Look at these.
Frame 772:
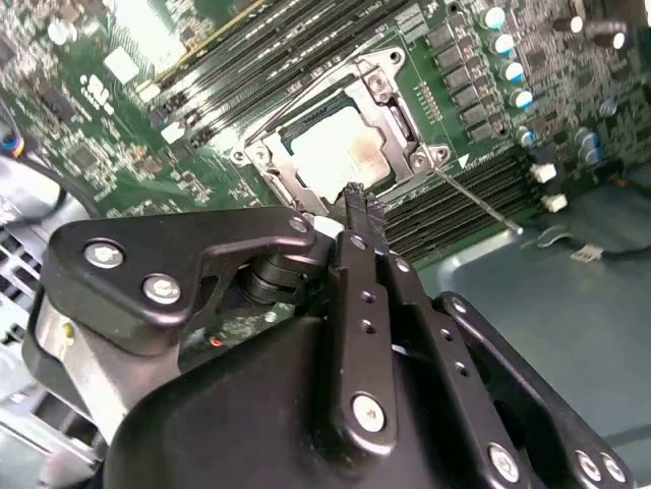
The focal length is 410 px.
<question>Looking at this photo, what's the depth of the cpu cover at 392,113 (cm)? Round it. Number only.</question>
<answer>20</answer>
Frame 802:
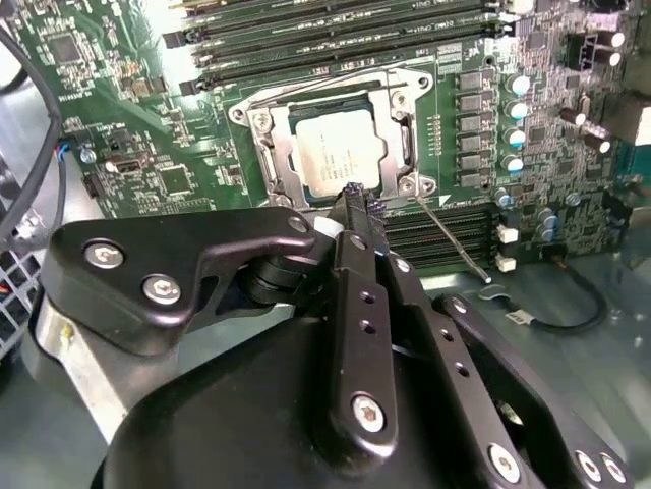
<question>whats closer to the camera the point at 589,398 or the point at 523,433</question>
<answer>point at 523,433</answer>
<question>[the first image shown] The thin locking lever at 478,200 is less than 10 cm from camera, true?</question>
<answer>No</answer>
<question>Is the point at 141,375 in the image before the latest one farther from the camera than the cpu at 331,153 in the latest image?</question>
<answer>No</answer>
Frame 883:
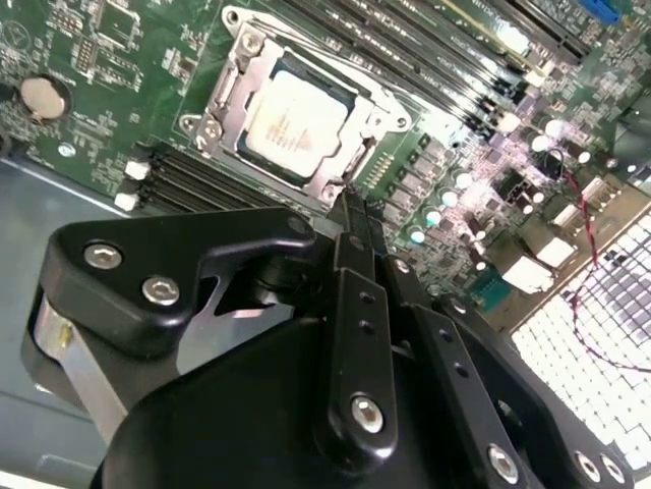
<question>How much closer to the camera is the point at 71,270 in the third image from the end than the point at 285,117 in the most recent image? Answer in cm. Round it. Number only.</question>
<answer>13</answer>
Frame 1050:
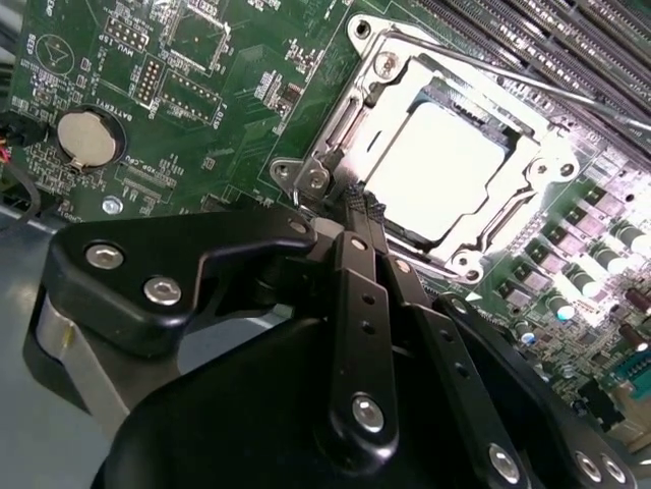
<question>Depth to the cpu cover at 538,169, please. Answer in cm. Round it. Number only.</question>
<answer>15</answer>
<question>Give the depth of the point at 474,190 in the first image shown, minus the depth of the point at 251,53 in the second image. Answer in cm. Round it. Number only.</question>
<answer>4</answer>
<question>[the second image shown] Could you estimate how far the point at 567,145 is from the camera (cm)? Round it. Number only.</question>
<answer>21</answer>
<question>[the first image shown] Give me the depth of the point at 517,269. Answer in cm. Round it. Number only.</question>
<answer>22</answer>
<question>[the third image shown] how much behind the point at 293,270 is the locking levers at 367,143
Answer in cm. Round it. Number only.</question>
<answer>10</answer>
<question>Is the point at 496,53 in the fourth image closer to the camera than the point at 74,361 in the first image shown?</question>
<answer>No</answer>
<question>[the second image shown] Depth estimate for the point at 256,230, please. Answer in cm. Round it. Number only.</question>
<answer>10</answer>
